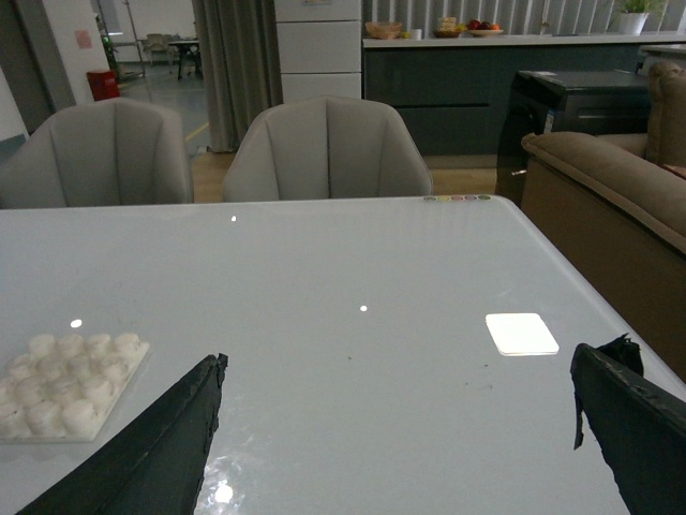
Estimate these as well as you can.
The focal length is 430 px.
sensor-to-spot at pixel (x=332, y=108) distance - 97.6 centimetres.
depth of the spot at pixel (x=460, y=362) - 47.9 centimetres.
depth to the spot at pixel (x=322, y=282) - 63.2 centimetres.
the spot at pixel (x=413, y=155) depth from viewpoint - 96.3 centimetres.
